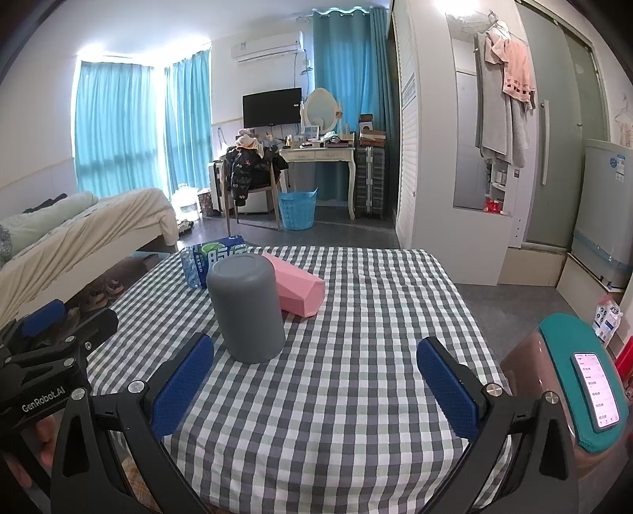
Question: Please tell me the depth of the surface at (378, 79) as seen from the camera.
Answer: Along the camera's viewing axis, the surface at (378, 79) is 7 feet out.

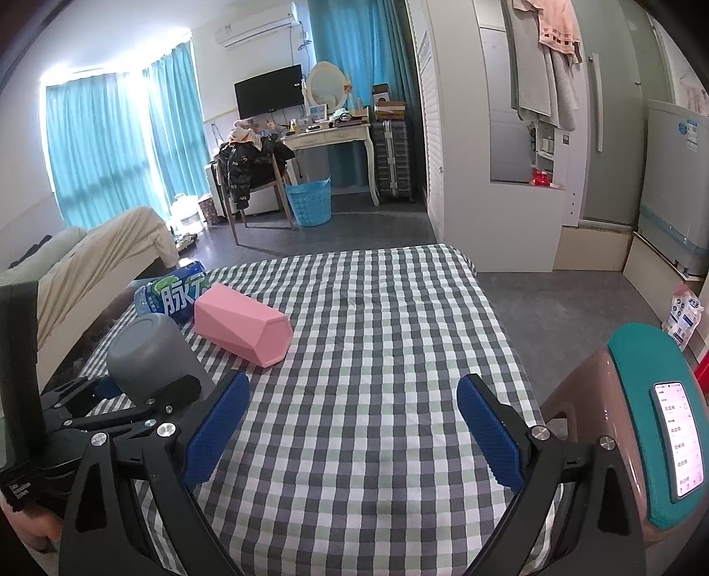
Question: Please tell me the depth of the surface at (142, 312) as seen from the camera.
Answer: Along the camera's viewing axis, the surface at (142, 312) is 1 foot out.

